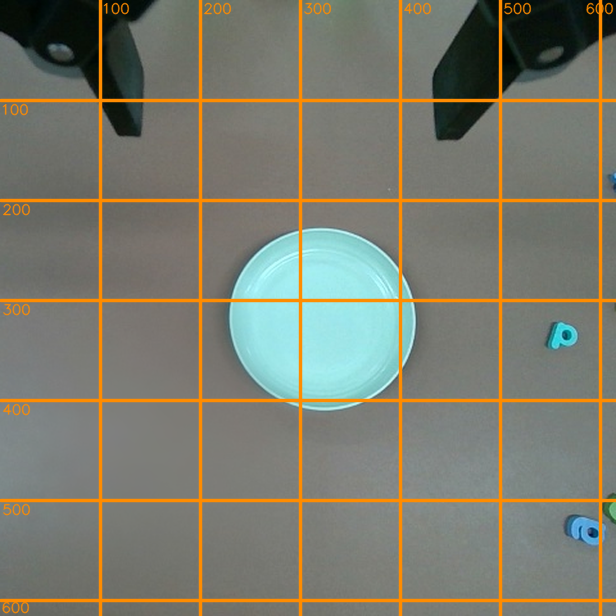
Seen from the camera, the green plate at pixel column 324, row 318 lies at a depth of 55.3 centimeters.
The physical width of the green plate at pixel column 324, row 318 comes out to 20.1 centimeters.
